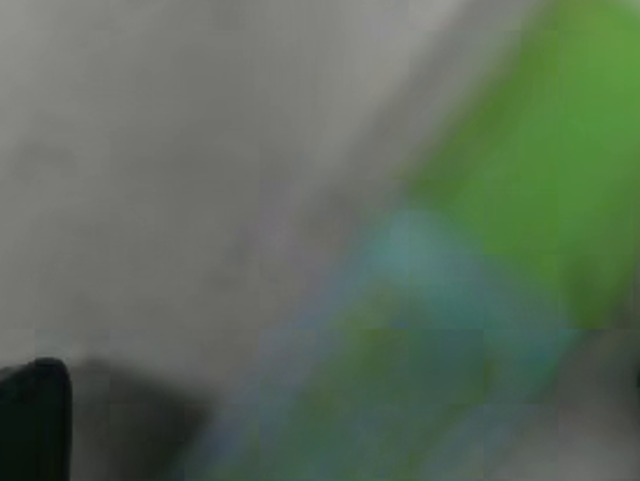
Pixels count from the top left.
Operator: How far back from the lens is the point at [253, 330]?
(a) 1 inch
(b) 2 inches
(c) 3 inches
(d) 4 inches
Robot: d
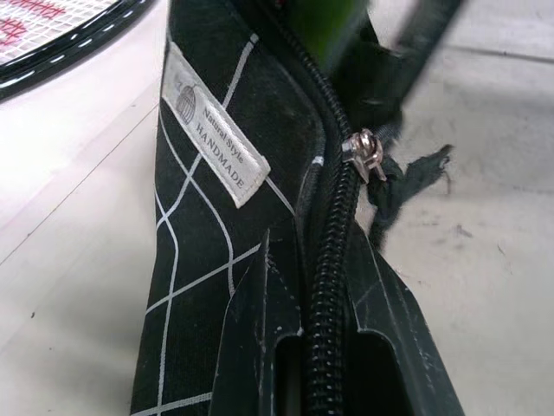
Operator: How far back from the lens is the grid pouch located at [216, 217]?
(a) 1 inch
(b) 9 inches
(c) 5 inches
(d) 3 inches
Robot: c
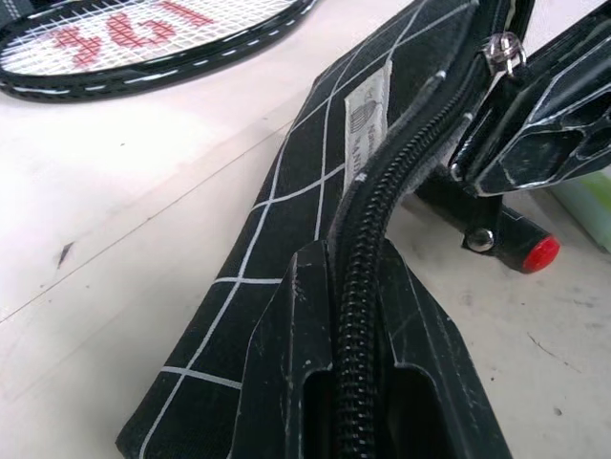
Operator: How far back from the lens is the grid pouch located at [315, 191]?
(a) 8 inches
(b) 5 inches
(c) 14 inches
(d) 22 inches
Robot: b
